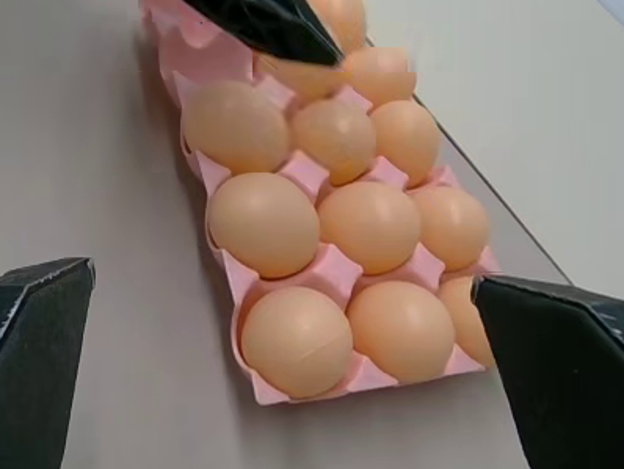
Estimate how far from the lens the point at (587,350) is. 7.6 cm
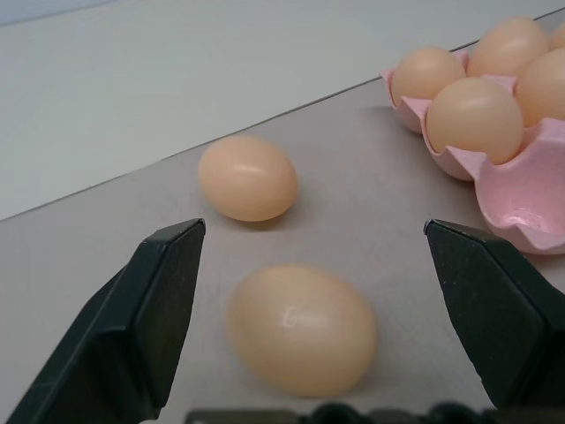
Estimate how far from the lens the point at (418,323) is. 12.7 cm
